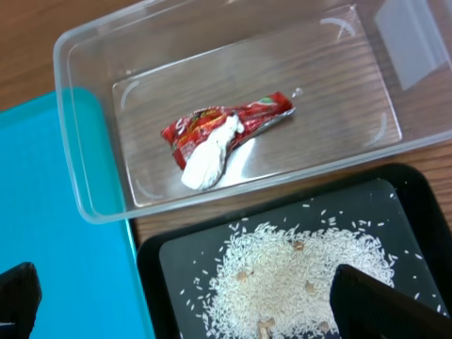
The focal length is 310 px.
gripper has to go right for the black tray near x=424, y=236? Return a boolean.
True

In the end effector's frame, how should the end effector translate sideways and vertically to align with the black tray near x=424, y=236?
Right: 0.221 meters / down: 0.102 meters

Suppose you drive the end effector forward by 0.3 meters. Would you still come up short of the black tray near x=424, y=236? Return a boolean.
False

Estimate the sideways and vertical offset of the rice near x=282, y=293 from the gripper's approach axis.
Right: 0.097 meters / down: 0.168 meters

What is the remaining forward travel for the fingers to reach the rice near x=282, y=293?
~0.153 meters

